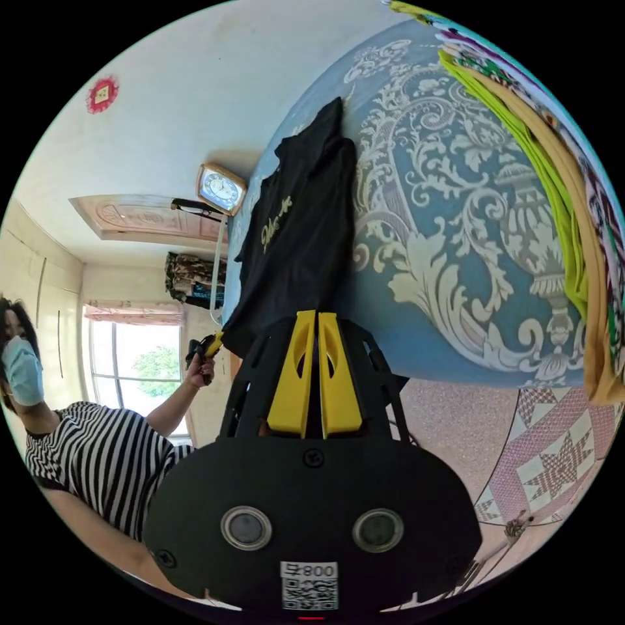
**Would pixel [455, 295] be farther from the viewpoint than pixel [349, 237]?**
no

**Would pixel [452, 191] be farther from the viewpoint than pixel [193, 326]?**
no

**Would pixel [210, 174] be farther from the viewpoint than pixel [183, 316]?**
no

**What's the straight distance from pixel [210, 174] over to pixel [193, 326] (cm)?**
approximately 293.0 cm

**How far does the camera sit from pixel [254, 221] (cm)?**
approximately 69.0 cm

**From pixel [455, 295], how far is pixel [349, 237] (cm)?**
approximately 15.7 cm

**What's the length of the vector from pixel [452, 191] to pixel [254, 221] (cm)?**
approximately 75.1 cm

